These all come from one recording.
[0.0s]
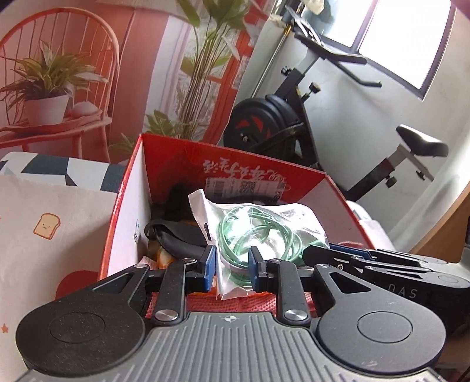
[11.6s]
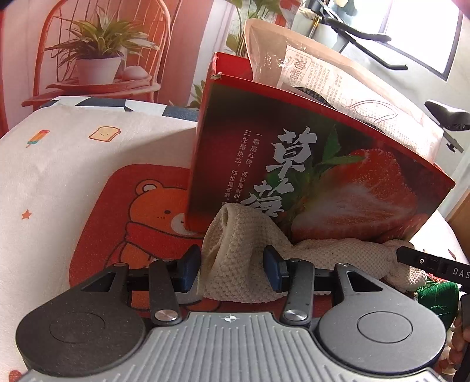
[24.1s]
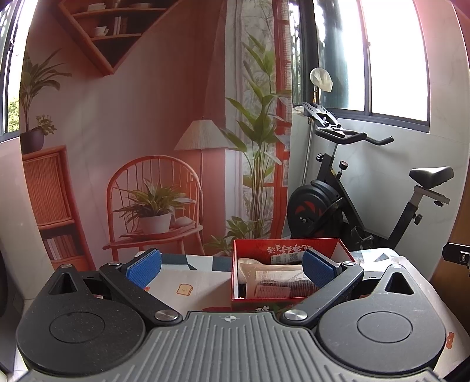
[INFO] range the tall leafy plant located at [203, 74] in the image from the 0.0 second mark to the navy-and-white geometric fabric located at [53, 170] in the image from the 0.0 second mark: 0.59 m
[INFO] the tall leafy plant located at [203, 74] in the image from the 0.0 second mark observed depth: 0.69 m
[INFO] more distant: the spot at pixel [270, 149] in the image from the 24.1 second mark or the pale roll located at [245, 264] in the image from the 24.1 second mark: the spot at pixel [270, 149] in the image from the 24.1 second mark
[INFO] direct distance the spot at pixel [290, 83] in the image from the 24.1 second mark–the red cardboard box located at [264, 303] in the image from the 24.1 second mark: 1.05 m
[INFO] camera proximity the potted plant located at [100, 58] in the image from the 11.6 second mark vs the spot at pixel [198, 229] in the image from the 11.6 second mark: the spot at pixel [198, 229] in the image from the 11.6 second mark
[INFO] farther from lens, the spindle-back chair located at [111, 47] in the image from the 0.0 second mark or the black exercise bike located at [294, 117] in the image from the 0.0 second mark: the black exercise bike
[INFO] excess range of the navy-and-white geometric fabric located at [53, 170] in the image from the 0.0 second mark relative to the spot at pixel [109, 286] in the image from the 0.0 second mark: 0.25 m
